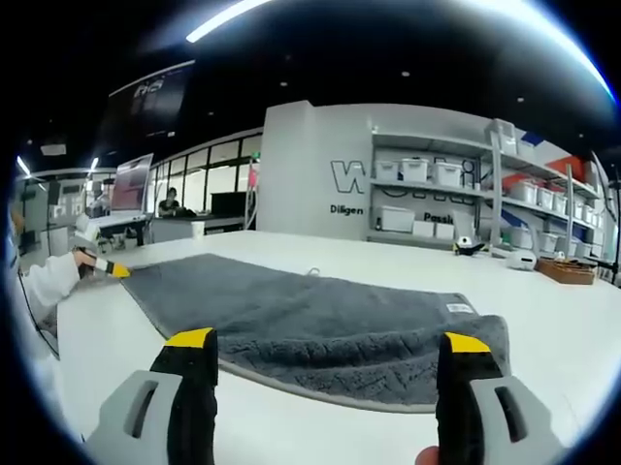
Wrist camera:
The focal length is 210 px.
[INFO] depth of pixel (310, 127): 2.7 m
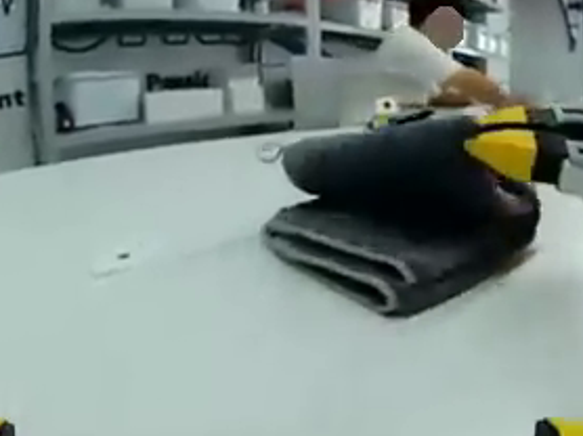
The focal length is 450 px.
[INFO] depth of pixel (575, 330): 0.2 m
